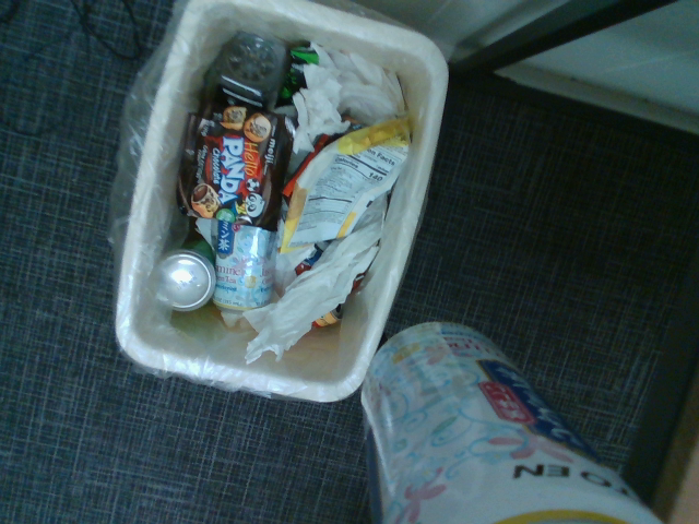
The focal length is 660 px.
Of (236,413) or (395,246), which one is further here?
(236,413)

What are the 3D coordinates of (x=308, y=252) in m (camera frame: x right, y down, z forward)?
(-0.041, -0.003, 0.635)

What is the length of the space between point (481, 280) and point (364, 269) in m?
0.316

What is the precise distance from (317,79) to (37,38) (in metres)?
0.469

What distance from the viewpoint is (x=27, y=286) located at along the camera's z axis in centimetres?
89.4

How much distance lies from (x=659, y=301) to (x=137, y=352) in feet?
2.297

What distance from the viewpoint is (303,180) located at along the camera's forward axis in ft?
1.930

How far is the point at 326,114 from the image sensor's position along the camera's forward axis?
574 mm

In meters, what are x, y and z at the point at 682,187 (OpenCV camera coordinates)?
(0.440, -0.091, 0.889)

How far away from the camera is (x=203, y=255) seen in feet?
2.050

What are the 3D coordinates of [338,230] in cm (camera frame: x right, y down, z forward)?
(-1.2, -2.3, 61.5)

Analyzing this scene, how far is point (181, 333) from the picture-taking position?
0.610 meters

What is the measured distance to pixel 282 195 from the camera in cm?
61.6

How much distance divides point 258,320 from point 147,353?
104mm

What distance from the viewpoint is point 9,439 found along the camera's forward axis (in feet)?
3.068

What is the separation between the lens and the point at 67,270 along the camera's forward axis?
35.12 inches

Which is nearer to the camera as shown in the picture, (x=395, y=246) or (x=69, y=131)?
(x=395, y=246)

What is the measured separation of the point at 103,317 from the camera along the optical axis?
0.907 metres

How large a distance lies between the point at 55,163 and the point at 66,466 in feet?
1.402

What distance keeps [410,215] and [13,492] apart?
0.757m
